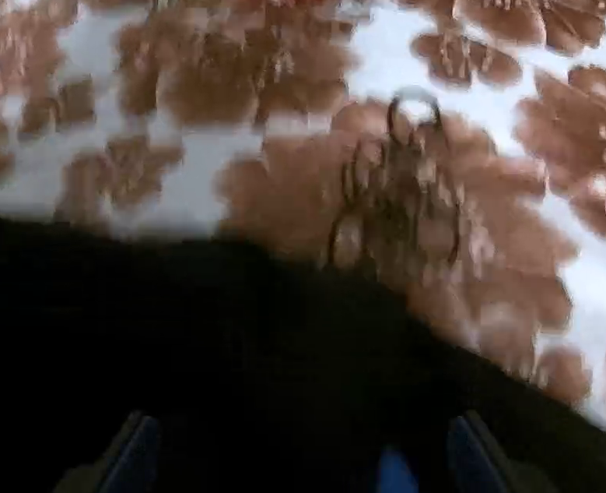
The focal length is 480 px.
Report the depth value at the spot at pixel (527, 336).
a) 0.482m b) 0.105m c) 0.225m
c)
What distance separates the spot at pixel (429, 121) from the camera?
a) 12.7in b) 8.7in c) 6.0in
a)
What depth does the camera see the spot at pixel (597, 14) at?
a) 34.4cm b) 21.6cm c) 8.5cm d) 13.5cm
a)
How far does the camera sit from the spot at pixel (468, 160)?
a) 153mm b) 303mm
b)
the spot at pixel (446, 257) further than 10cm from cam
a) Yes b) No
a)
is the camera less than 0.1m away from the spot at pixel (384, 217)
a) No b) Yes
a)
